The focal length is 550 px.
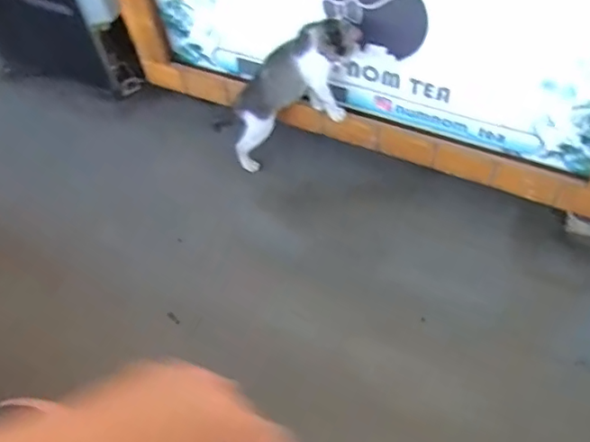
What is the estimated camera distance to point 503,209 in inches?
49.84

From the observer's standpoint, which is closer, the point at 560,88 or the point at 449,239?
the point at 560,88

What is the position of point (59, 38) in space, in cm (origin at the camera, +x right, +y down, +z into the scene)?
(-67.6, -52.4, 158.5)

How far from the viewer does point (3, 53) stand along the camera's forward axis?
5.034ft

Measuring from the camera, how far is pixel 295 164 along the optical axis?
1.367 m

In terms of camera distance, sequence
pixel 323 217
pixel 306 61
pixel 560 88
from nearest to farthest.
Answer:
pixel 560 88, pixel 306 61, pixel 323 217

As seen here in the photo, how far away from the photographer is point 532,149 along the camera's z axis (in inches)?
45.47

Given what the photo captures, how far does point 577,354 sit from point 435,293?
0.324 meters

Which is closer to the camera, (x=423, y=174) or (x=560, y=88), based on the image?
(x=560, y=88)

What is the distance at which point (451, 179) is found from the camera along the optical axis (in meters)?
1.302

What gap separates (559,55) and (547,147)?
0.217m

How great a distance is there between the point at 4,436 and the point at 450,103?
1060mm

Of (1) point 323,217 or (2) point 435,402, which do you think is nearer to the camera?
(2) point 435,402

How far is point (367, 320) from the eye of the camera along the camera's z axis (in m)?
1.293

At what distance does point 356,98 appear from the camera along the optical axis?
1254mm

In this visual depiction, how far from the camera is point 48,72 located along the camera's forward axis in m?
1.632

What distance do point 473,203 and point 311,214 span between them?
1.282ft

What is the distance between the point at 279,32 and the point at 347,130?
0.276 meters

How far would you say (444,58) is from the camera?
107.8 centimetres

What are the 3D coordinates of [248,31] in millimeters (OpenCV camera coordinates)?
(-109, -442, 1294)

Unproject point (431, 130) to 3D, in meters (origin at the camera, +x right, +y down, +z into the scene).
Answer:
(0.303, -0.201, 1.226)

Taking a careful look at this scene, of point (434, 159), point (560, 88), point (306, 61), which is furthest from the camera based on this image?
point (434, 159)

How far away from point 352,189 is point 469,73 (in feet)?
1.351
